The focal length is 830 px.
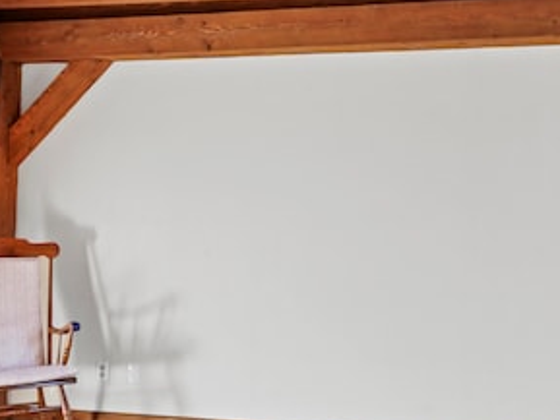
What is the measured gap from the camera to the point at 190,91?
5043 millimetres

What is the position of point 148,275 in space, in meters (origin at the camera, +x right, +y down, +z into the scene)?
(-0.77, 0.40, 5.10)

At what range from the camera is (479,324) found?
4.32 m

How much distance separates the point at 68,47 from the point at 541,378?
10.8 feet

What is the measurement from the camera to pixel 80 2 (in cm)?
458

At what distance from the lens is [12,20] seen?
5279mm

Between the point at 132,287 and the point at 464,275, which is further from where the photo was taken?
the point at 132,287

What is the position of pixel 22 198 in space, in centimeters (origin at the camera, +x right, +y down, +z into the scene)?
(-158, -7, 544)

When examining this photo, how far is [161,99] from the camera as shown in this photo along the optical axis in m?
5.11

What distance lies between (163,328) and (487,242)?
200cm

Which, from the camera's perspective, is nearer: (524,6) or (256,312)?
(524,6)

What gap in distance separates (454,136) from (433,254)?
647 millimetres

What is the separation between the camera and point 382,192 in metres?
4.56

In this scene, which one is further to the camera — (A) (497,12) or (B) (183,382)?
(B) (183,382)

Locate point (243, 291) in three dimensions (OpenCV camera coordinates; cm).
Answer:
(-20, 47, 487)

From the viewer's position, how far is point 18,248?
5.01m

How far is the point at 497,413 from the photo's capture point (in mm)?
4256

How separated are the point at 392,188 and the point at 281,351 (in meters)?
1.12

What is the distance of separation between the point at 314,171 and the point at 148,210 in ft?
3.53

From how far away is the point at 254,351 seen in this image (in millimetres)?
4826

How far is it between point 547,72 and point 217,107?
1.90 m
